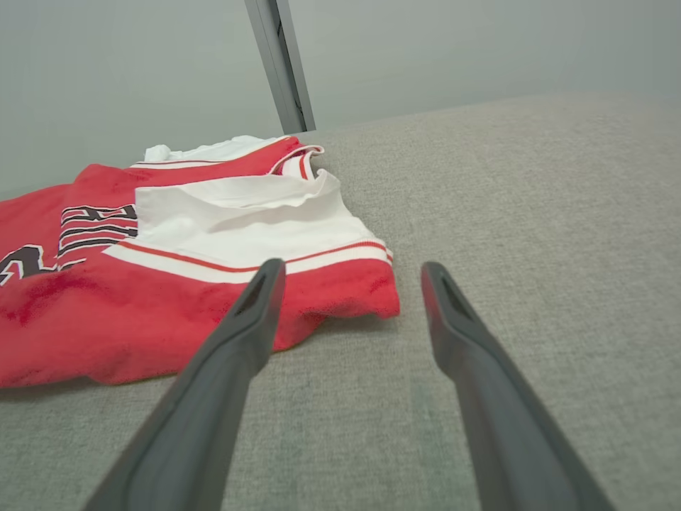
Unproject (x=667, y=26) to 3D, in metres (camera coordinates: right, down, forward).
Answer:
(0.532, -0.373, 0.509)

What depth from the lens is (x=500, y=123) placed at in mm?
306

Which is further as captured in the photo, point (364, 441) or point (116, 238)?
point (116, 238)

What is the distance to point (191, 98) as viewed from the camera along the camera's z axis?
63.6 cm

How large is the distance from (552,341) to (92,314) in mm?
217

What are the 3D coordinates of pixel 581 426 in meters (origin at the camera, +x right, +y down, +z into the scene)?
(0.085, 0.060, 0.117)

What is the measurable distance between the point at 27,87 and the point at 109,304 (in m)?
0.713

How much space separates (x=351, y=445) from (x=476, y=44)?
643mm

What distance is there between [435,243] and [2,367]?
0.738 ft

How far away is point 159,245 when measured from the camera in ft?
0.672

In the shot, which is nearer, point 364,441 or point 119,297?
point 364,441

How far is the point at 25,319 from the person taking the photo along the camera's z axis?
190 millimetres

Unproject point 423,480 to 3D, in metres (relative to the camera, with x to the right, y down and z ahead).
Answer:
(0.028, 0.076, 0.116)

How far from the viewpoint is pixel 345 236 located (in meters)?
0.180

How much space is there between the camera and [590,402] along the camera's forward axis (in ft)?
0.401

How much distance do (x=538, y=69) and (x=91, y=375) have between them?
717 millimetres

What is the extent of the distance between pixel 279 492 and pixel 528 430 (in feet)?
0.318

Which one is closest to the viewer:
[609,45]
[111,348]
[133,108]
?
[111,348]

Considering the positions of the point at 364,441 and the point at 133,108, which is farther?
the point at 133,108

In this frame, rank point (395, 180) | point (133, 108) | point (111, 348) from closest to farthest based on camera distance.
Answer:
point (111, 348) → point (395, 180) → point (133, 108)

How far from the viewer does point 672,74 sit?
1.802 feet

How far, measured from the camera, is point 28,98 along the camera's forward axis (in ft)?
2.091

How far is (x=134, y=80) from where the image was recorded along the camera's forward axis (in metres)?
0.618
